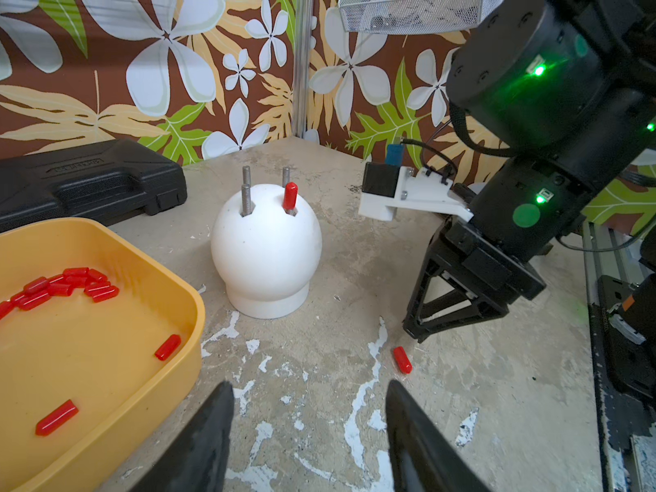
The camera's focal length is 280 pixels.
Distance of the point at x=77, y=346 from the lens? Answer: 24.0 centimetres
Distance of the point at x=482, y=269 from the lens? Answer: 19.2 centimetres
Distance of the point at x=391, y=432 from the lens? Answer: 9.0 centimetres
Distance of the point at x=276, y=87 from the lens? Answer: 76.0 centimetres
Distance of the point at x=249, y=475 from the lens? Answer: 19.3 centimetres
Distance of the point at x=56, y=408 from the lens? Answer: 19.7 centimetres
